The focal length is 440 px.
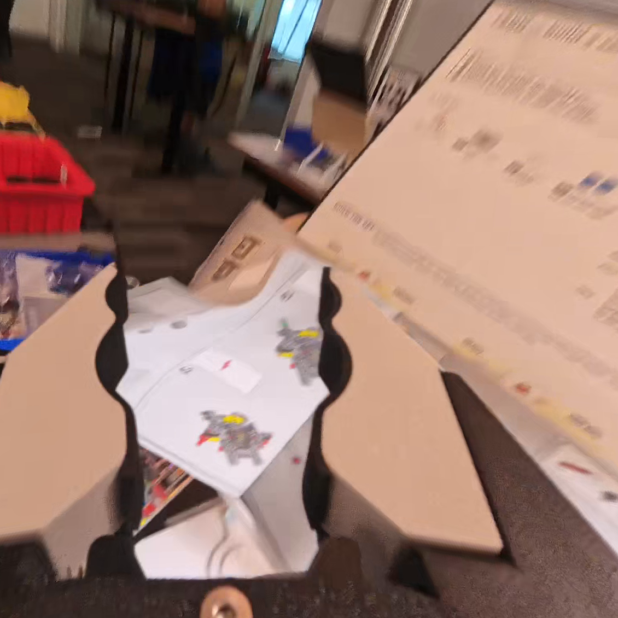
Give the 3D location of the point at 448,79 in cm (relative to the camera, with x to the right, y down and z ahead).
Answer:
(10.7, -19.0, 39.1)

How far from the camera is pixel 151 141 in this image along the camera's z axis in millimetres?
4092

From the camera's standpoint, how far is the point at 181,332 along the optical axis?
34.8 centimetres

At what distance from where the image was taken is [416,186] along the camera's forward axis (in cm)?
37.1

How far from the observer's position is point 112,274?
11.3cm

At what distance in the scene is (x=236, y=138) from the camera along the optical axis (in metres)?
2.296

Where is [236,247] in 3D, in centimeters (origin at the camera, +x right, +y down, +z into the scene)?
(-7.6, -6.1, 42.2)

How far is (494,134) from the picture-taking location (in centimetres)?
36.3

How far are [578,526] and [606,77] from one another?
37.2 centimetres

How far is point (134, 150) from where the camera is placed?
12.540 feet

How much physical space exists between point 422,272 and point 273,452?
0.177 meters

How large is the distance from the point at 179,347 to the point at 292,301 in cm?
10.1

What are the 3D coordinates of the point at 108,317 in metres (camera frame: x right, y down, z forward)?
(-0.049, 0.002, 0.098)

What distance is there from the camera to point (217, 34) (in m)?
3.038

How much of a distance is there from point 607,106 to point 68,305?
37.7cm

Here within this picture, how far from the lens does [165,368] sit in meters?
0.340
